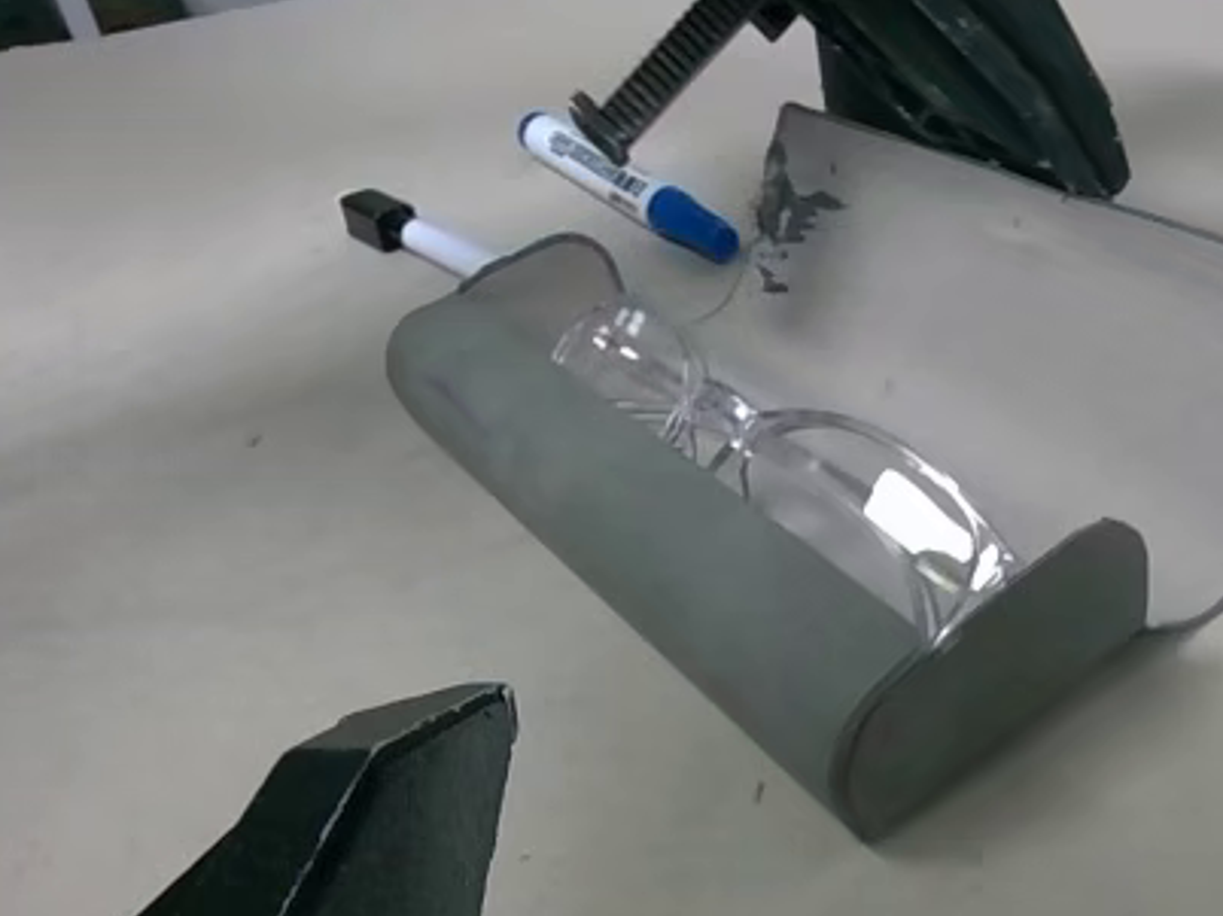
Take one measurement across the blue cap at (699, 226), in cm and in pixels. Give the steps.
Actual size ≈ 2.5 cm
Endpoints: (649, 202), (736, 245)
Size in the image = √((736 − 649)² + (245 − 202)²) = 97 px
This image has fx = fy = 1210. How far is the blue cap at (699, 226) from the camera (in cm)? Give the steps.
Depth = focal length × actual size / size in the image = 1210 × 2.5 / 97 = 31.2 cm
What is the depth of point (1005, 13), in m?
0.21
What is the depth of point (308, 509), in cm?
23.7
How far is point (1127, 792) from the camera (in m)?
0.17
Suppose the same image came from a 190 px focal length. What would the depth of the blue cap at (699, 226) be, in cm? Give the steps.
Depth = focal length × actual size / size in the image = 190 × 2.5 / 97 = 4.9 cm
